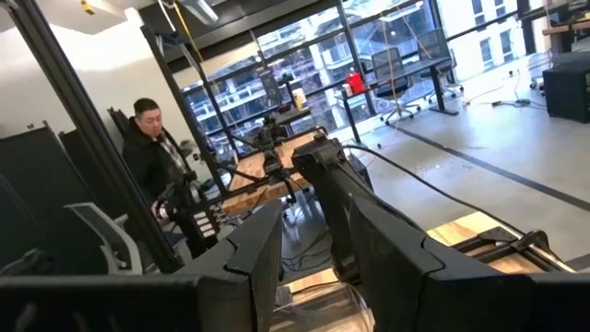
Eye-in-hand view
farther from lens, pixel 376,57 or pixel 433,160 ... pixel 376,57
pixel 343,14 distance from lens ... 470 centimeters
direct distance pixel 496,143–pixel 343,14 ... 300 centimeters
